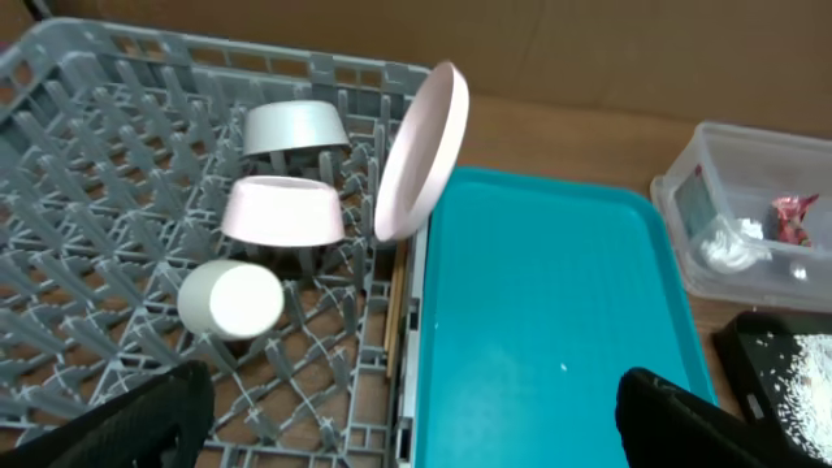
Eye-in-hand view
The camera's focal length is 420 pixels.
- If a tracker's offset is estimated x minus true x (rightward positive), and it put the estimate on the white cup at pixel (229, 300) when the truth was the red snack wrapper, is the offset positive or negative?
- Negative
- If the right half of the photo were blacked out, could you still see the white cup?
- Yes
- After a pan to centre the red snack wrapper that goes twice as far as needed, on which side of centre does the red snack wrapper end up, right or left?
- Left
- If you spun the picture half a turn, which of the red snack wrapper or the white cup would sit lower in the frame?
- The red snack wrapper
